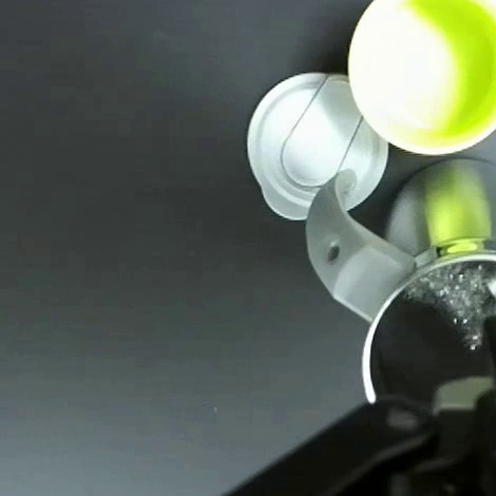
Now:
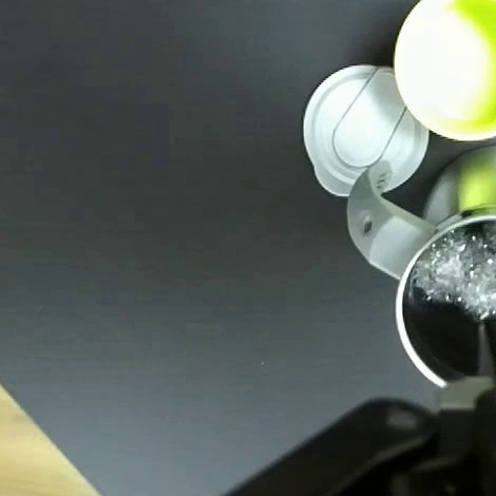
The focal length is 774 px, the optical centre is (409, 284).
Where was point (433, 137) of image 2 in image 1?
[393, 151]
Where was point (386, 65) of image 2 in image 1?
[338, 72]
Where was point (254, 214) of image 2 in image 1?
[198, 244]
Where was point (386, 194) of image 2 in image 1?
[351, 215]
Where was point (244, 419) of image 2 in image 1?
[198, 470]
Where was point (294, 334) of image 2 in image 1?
[250, 373]
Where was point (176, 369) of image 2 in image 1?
[119, 420]
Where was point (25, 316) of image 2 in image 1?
out of view
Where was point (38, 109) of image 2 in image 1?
out of view
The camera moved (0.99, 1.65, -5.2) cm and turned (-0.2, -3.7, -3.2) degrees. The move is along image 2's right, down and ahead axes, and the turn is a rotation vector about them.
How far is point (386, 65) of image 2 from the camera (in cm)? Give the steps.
In image 1: (338, 72)
Lens distortion: small
Corrected for the turn = (338, 72) rotated by (0.2, 3.7, 3.2) degrees = (400, 68)
Parallax in x = 400 - 386 = 14 px
Pixels from centre = 400 - 409 = -9 px
Depth = (focal length × move right - pixels from centre × move ahead) / parallax = (774 × 0.99 - (-9) × (-5.2)) / 14 = (766.26 - 46.8) / 14 = 719.46 / 14 = 51.4 cm
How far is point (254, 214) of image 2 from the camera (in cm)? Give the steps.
In image 1: (198, 244)
Lens distortion: small
Corrected for the turn = (198, 244) rotated by (0.2, 3.7, 3.2) degrees = (253, 232)
Parallax in y = 232 - 214 = 18 px
Pixels from centre = 232 - 284 = -52 px
Depth = (focal length × move down - pixels from centre × move ahead) / parallax = (774 × 1.65 - (-52) × (-5.2)) / 18 = (1277.1 - 270.4) / 18 = 1006.7 / 18 = 55.9 cm
